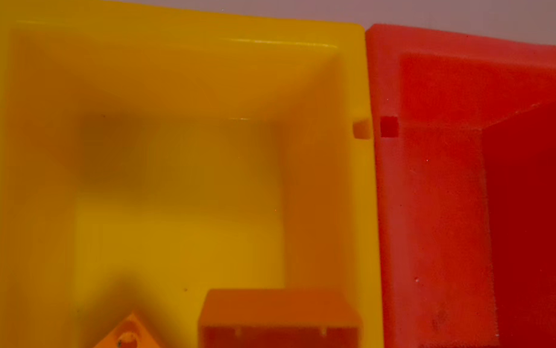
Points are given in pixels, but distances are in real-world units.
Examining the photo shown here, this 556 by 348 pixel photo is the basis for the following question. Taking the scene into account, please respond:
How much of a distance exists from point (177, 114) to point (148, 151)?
22 mm

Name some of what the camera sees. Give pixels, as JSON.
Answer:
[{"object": "orange brick", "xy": [277, 341]}]

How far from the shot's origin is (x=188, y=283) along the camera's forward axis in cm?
18.7

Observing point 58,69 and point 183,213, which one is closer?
point 58,69

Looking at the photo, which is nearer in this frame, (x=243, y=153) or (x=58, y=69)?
(x=58, y=69)

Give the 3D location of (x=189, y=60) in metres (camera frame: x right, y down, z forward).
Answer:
(-0.031, -0.036, 0.140)

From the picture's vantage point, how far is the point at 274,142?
0.21 metres

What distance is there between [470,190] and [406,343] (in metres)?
0.13

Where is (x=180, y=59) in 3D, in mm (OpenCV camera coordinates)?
(-34, -36, 138)

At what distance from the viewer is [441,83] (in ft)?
0.58

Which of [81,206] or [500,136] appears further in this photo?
[500,136]

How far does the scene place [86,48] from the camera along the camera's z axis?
12.7cm

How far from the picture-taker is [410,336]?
5.27 inches

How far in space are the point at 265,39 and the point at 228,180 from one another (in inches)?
3.15

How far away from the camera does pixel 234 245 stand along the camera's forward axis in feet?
0.64

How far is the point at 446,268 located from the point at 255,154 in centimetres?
12.1

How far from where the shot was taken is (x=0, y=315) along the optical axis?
105 mm

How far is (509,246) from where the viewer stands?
22.2 cm
